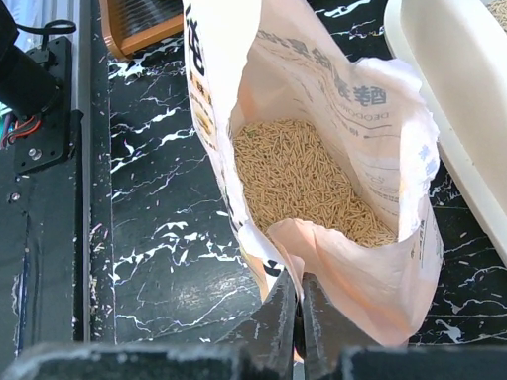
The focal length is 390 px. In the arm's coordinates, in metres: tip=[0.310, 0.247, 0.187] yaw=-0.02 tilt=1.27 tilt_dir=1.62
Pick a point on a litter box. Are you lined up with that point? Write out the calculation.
Litter box: at (504, 154)
Where the gripper would land if lowered straight down: (299, 283)
Offset right in the image ≈ 0.100 m
Offset up in the image ≈ 0.079 m
Image right, in the arm's axes = (cos(yaw), sin(yaw)) = (cos(-0.02), sin(-0.02)) = (1.000, -0.020)
Image up, in the arm's axes = (-sin(yaw), cos(yaw)) = (0.020, 1.000)
Move = offset right × image right + offset up × image up = 0.100 × (1.000, -0.020) + 0.079 × (0.020, 1.000) = (0.102, 0.077) m
New position = tip + move = (0.310, 0.247) + (0.102, 0.077) = (0.412, 0.324) m
Distance to move = √(0.102² + 0.077²) = 0.128 m
Lined up (within 0.02 m)? 0.128 ≥ 0.02, so no
